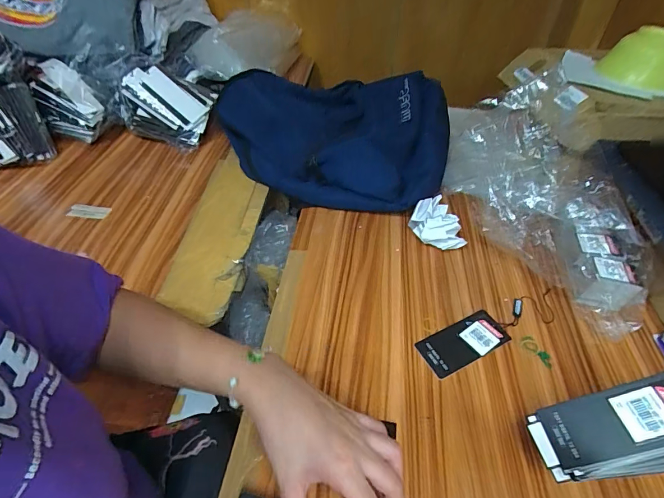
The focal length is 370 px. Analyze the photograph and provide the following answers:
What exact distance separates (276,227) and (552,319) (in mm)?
390

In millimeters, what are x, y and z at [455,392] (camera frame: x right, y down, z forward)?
(132, 153, 399)

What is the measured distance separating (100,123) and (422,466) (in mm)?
772

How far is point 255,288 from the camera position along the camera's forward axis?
2.015ft

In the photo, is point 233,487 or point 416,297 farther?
point 416,297

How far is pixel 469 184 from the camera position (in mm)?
604

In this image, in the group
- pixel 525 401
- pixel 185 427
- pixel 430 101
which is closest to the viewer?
pixel 525 401

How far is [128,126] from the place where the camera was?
720 mm

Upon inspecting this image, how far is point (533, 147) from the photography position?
0.479 meters

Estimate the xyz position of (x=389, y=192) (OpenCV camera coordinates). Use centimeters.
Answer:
(8.8, -8.6, 57.4)

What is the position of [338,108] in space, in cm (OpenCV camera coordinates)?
(1.3, -28.2, 75.1)

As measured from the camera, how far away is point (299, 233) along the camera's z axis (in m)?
0.564

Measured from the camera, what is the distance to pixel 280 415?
0.282m

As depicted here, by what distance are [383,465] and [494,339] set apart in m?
0.223

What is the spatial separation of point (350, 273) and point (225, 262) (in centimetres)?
17.2

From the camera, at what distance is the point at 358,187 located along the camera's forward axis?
0.580 meters

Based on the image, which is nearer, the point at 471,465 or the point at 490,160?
the point at 471,465

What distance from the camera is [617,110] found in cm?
54.9

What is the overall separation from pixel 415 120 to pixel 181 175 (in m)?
0.436

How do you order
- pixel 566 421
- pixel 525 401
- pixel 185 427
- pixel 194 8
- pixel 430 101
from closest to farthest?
pixel 566 421, pixel 525 401, pixel 185 427, pixel 430 101, pixel 194 8

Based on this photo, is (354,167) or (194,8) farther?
(194,8)

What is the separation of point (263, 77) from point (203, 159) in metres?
0.213

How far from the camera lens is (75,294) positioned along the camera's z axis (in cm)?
28.7
